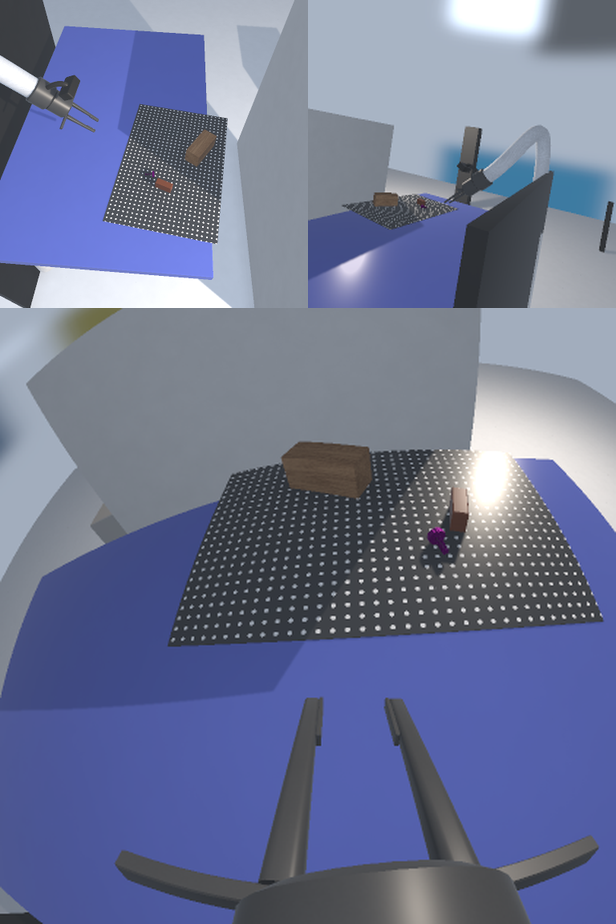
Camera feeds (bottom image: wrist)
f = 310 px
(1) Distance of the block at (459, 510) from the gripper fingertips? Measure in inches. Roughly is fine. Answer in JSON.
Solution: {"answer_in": 10}
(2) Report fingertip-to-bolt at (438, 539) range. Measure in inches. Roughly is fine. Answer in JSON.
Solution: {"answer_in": 8}
